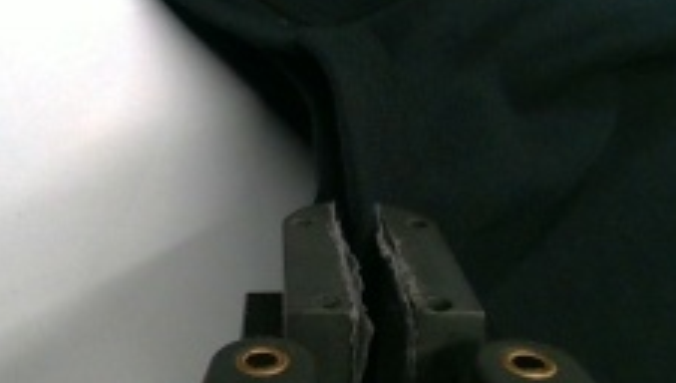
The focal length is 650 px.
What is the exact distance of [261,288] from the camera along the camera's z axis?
0.18m

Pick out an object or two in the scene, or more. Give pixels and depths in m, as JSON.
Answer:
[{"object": "cloth", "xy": [501, 70], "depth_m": 0.248}]

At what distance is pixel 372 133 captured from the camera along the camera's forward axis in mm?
181

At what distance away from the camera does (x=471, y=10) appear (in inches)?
9.59

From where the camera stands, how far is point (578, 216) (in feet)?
0.85

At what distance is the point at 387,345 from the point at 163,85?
5.62 inches

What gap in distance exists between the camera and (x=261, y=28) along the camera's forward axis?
8.86 inches

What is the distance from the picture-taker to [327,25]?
267 millimetres

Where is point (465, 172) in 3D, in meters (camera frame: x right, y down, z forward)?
(0.042, -0.006, 0.218)

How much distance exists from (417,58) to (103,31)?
4.14 inches

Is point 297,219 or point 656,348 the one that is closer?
point 297,219

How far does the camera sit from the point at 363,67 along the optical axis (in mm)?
199

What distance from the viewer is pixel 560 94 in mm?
270

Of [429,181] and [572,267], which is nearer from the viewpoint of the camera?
[429,181]

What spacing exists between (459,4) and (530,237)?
0.291 feet

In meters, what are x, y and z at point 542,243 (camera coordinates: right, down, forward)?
(0.074, 0.019, 0.241)

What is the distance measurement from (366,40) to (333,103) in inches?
1.73
